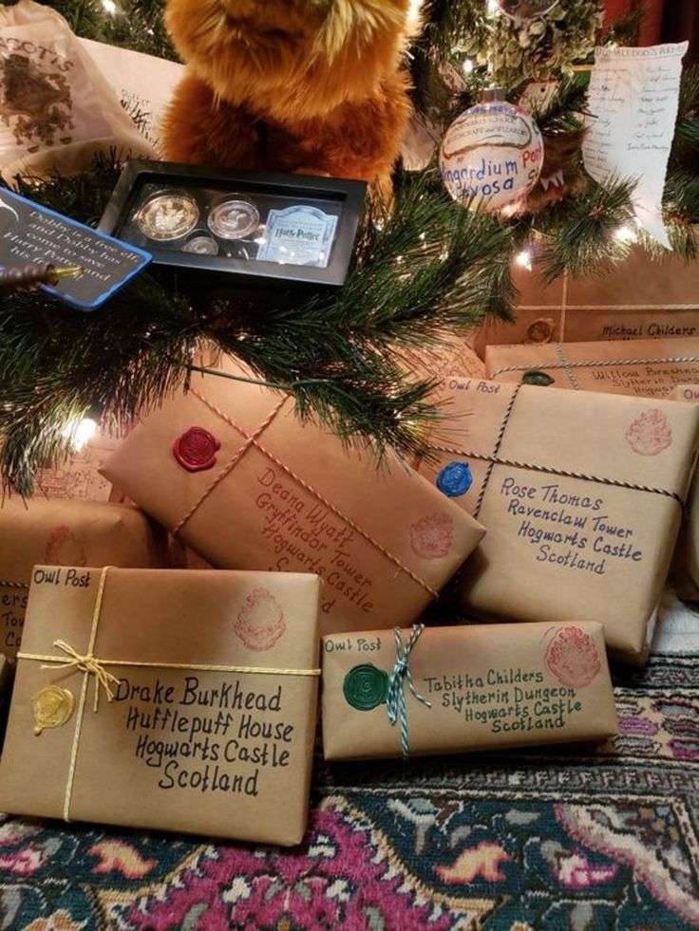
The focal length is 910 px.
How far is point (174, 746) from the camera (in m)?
0.582
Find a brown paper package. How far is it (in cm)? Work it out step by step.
Location: (292, 502)
Edges: (133, 431), (452, 573)
Span in pixels = sqrt((452 - 133)**2 + (573 - 431)**2) = 349 px
Physical span ~ 26.7 cm
Depth = focal length * physical span / span in pixels = 910 * 26.7 / 349 = 69.6 cm
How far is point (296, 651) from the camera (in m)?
0.591
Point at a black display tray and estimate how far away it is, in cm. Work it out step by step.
Location: (238, 222)
Edges: (107, 207), (354, 235)
Span in pixels = sqrt((354 - 107)**2 + (235 - 207)**2) = 249 px
Physical span ~ 15.8 cm
Depth = focal length * physical span / span in pixels = 910 * 15.8 / 249 = 57.7 cm
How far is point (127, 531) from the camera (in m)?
0.698
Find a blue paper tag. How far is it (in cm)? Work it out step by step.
Location: (298, 236)
Edges: (261, 243), (334, 232)
Span in pixels = sqrt((334 - 261)**2 + (243 - 232)**2) = 74 px
Physical span ~ 4.6 cm
Depth = focal length * physical span / span in pixels = 910 * 4.6 / 74 = 56.6 cm
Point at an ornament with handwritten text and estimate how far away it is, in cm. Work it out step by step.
Location: (491, 156)
Edges: (466, 206), (516, 105)
Span in pixels = sqrt((516 - 466)**2 + (206 - 105)**2) = 113 px
Physical span ~ 9.0 cm
Depth = focal length * physical span / span in pixels = 910 * 9.0 / 113 = 72.5 cm
